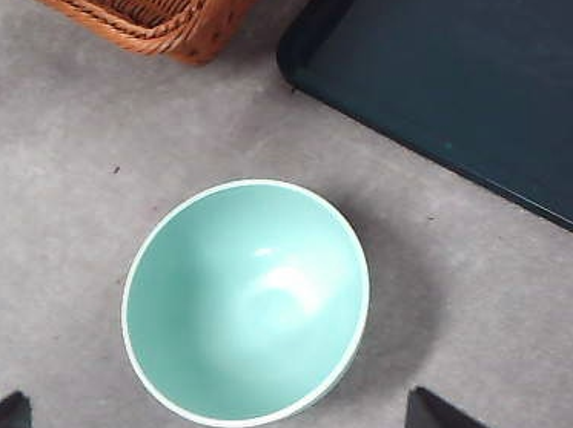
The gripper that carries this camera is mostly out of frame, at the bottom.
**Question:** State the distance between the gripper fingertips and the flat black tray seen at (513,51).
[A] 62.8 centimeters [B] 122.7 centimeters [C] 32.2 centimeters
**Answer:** [C] 32.2 centimeters

